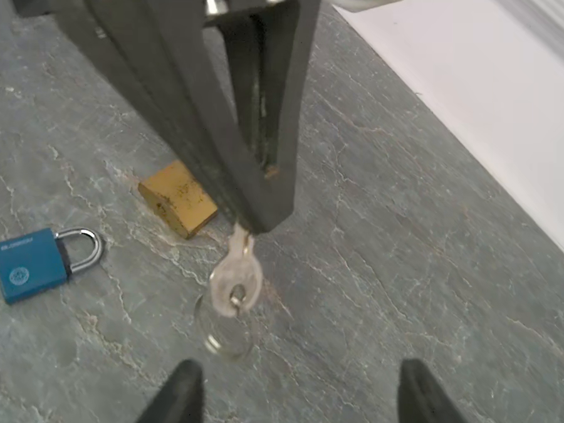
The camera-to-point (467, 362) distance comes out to 40.5 cm.
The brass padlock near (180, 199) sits 34.6 cm from the camera.
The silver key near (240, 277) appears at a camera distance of 13.2 cm.
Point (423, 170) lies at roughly 53.4 cm from the camera.
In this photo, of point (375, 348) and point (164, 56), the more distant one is point (375, 348).
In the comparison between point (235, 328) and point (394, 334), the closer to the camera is point (235, 328).
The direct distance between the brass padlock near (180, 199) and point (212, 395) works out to 13.5 cm.
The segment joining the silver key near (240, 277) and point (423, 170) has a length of 45.2 cm.
